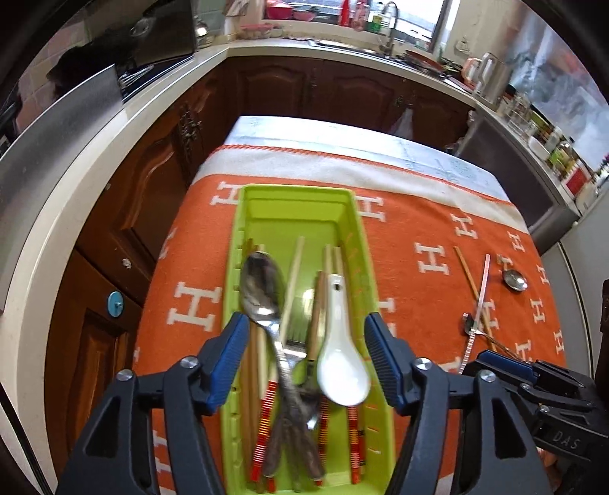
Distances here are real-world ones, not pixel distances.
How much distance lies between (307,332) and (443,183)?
0.367 meters

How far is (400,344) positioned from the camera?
0.088 metres

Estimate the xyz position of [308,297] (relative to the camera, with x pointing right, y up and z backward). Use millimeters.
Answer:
(5, -37, -223)

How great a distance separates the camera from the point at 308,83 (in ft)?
2.329

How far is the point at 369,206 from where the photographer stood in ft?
0.982

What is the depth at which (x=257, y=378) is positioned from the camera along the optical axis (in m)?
0.175

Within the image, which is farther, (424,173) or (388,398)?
(424,173)

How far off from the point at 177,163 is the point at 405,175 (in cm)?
47.8

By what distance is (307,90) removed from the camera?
736mm

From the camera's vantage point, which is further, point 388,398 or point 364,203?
point 364,203

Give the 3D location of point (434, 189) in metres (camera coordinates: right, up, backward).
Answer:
(0.228, 0.120, -0.347)

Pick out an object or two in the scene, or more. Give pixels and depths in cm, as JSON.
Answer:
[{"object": "metal spoon", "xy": [262, 289], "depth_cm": 19.5}, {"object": "orange cloth", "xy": [418, 228], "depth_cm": 29.3}, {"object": "green tray", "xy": [351, 228], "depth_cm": 23.5}]

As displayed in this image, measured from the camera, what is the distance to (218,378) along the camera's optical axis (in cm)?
7.4

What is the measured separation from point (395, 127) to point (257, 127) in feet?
2.466

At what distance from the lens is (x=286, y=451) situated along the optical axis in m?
0.144

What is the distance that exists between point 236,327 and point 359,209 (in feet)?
0.779

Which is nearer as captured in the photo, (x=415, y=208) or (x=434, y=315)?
(x=434, y=315)

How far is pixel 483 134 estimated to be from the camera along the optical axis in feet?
2.295
